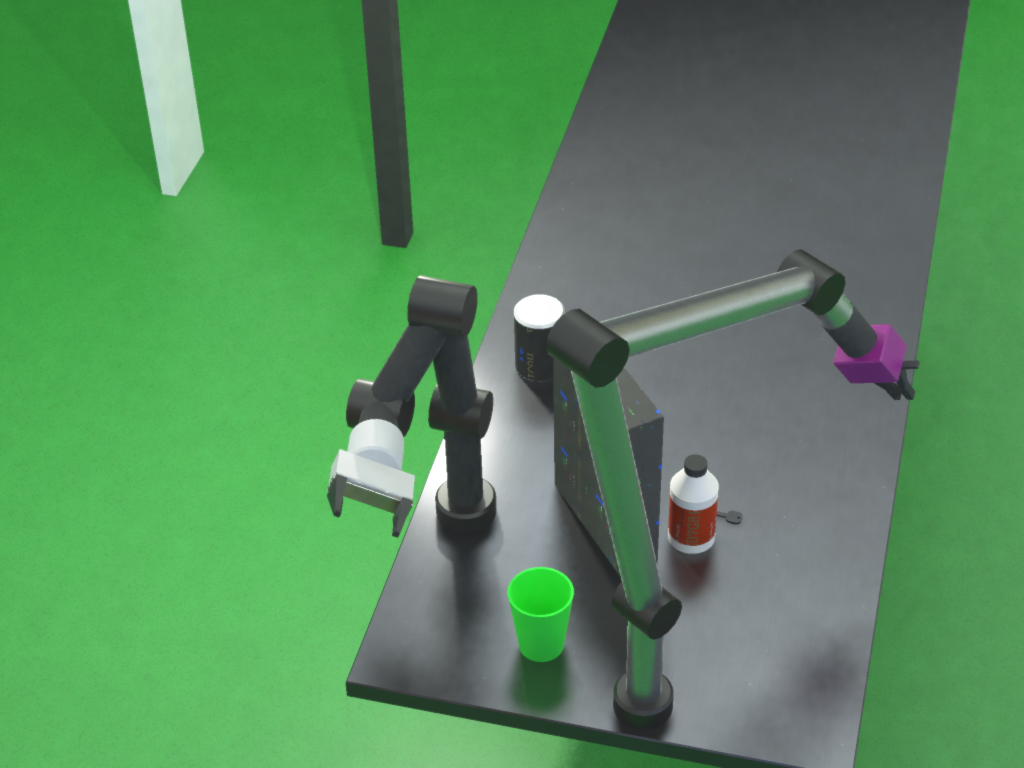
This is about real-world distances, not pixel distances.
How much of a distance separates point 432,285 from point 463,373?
0.481ft

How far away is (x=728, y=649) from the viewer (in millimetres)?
2480

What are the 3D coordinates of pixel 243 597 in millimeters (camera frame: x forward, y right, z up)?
(3407, -467, -371)

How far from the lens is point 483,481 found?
104.76 inches

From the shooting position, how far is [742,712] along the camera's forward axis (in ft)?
7.894

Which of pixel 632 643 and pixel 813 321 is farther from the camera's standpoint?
pixel 813 321

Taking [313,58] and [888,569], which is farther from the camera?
[313,58]

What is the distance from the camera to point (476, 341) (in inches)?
153.29

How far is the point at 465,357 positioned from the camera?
2423 millimetres

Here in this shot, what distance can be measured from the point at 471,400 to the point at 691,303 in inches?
19.97

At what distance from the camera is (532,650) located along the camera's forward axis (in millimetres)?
2455

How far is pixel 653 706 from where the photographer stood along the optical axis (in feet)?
7.782

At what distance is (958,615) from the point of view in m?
3.343

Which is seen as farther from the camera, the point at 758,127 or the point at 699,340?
the point at 758,127

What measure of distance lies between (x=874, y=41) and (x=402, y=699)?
5.448 ft

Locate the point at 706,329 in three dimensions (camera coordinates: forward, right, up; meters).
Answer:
(2.077, 0.206, 0.058)

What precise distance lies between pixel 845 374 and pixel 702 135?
3.246ft

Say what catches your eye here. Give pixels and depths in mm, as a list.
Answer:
- cup [540,611]: 2493 mm
